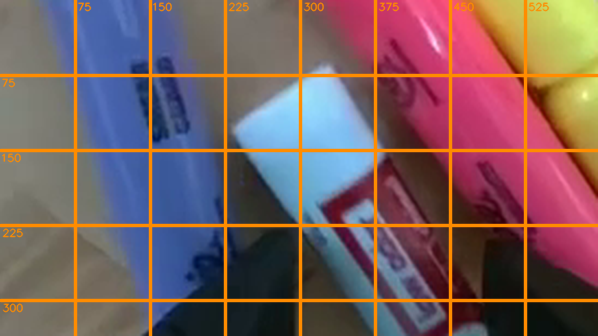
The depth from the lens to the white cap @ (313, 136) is 10.4 cm.
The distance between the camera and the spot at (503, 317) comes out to 9.6 cm.
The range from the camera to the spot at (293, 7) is 11.9 cm.
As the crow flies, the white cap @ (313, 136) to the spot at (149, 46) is 2.7 cm.
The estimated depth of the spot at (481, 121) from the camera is 10.5 cm.
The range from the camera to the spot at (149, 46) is 10.2 cm.
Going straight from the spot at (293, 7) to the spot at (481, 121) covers 3.7 cm.
